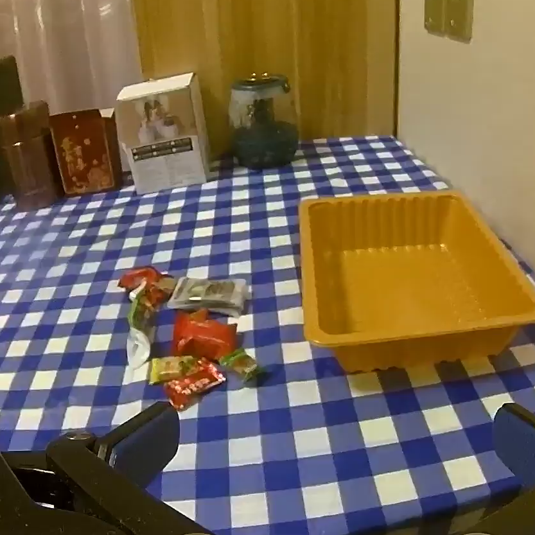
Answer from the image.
If the photo were rotated a quarter turn clockwise, would the orange plastic tray at (x=407, y=280) end up nearer the top or bottom?
Answer: bottom
Hooking the brown canister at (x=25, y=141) and towing it leftward across the picture would take it which way, toward the centre or away from the centre?
Answer: away from the centre
